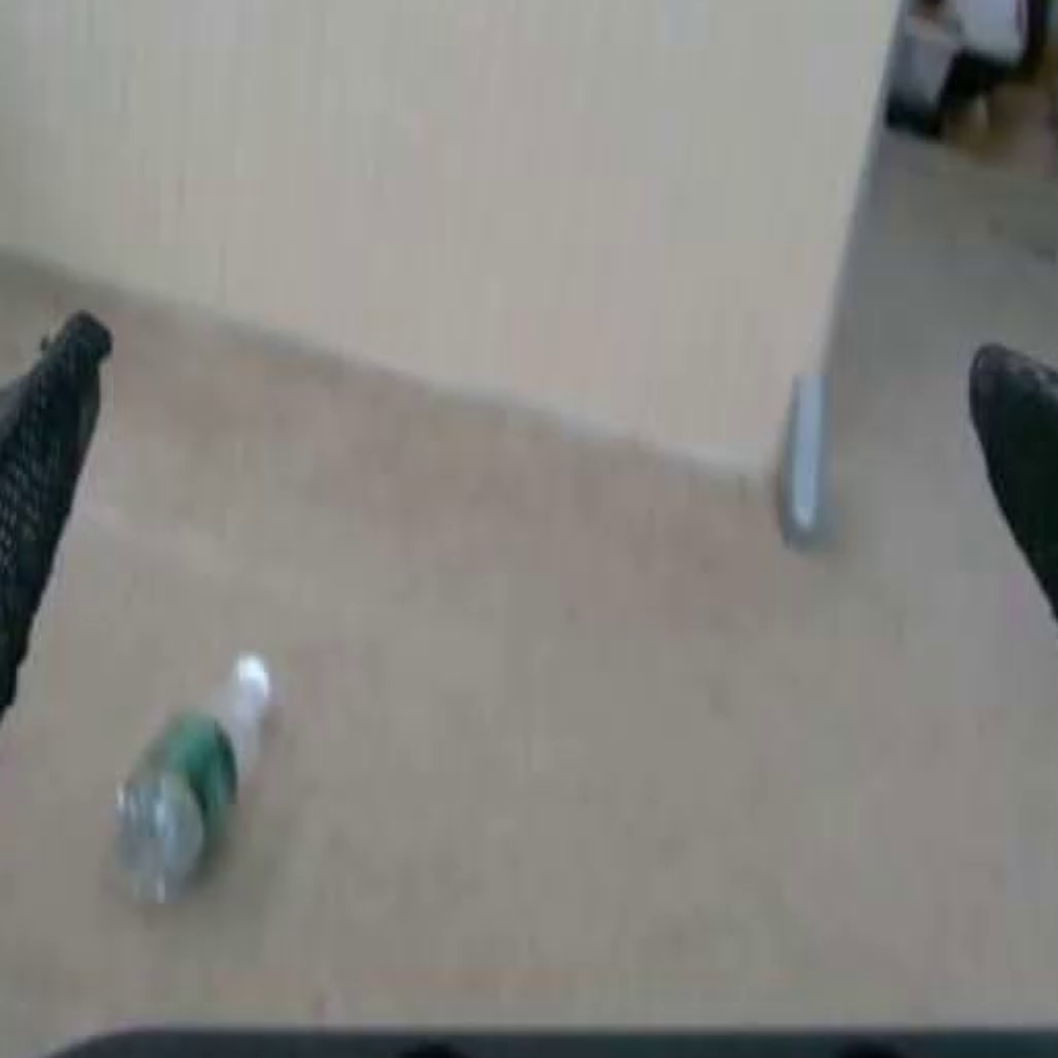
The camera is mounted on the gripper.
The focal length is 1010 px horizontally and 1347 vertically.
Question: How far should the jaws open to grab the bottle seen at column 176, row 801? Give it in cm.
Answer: 5.8 cm

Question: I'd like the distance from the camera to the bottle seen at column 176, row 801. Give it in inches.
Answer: 23.8 in

